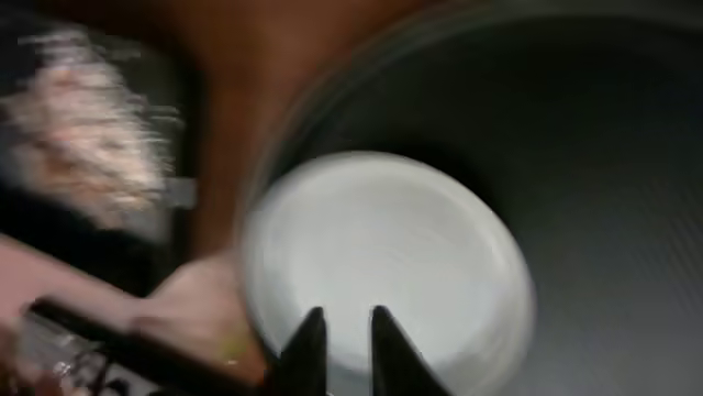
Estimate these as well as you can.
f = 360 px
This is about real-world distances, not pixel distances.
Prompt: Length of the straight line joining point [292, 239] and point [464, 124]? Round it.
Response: 5 in

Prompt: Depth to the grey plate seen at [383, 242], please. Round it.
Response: 9 in

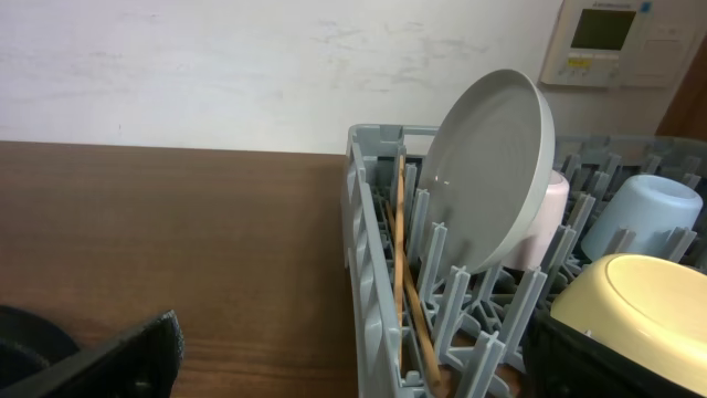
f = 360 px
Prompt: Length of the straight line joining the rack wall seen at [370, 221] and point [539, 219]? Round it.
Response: 6 in

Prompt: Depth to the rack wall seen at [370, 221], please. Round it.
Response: 10 in

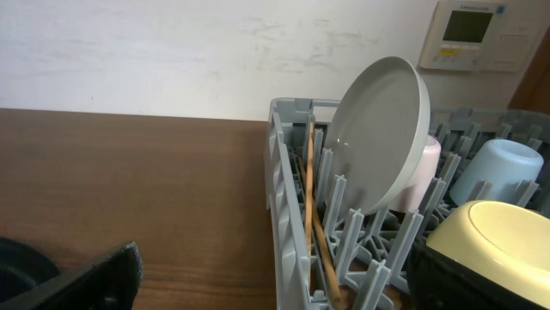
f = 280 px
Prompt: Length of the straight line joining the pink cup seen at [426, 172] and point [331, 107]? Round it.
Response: 8 in

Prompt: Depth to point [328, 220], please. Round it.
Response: 12 in

